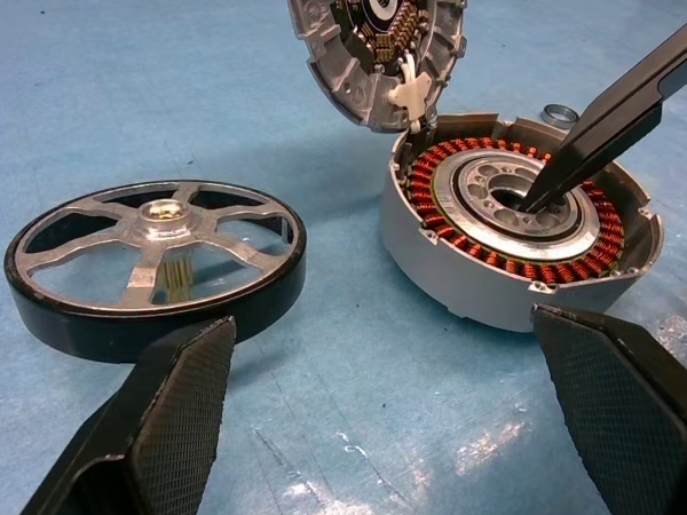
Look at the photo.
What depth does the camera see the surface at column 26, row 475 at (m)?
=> roughly 0.108 meters
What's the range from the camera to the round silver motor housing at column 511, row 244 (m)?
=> roughly 0.145 meters
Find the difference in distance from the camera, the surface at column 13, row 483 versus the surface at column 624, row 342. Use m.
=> roughly 0.032 meters
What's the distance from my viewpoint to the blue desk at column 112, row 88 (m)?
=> roughly 0.224 meters
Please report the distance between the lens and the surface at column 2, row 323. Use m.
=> roughly 0.134 meters
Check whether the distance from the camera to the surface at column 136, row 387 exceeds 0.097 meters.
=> no
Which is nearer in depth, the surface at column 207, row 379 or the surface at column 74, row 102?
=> the surface at column 207, row 379
